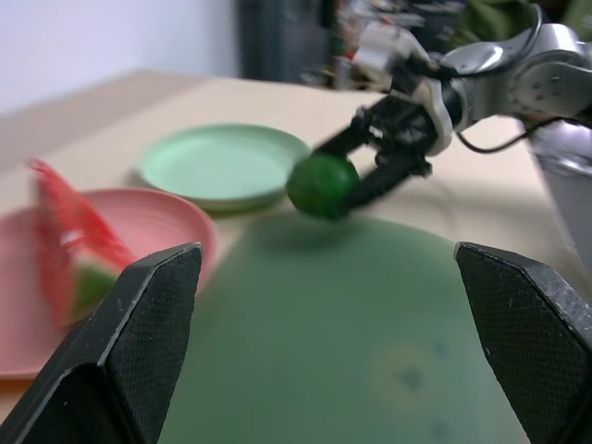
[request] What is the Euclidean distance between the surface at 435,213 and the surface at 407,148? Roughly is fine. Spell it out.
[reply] Ten centimetres
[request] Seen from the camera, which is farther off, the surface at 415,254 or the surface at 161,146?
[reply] The surface at 161,146
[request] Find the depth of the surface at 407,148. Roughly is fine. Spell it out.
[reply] Twenty-nine centimetres
